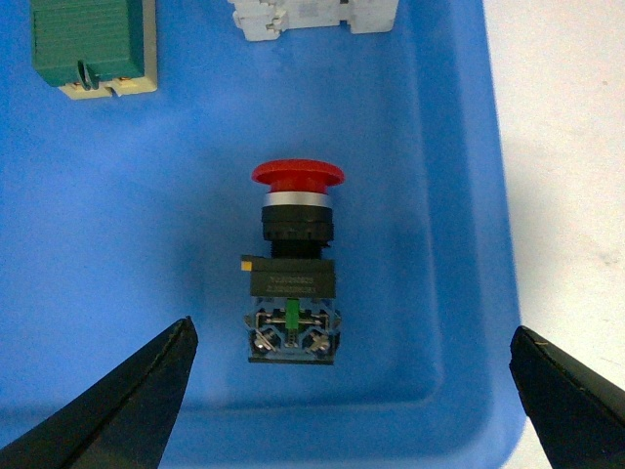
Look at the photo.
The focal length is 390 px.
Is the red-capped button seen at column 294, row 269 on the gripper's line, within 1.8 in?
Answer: yes
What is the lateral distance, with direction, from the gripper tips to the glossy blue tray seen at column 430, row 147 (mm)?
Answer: The side offset from the fingertips to the glossy blue tray seen at column 430, row 147 works out to 45 mm to the right.
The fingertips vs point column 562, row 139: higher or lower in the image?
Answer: The fingertips are lower in the image.
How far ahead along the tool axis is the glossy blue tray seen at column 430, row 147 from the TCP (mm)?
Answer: The along-axis distance from the fingertips to the glossy blue tray seen at column 430, row 147 works out to 97 mm.
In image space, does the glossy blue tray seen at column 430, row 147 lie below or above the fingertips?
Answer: In the frame, the glossy blue tray seen at column 430, row 147 is above the fingertips.
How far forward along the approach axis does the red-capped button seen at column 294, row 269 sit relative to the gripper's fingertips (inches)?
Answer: The along-axis distance from the fingertips to the red-capped button seen at column 294, row 269 works out to 1.7 in.
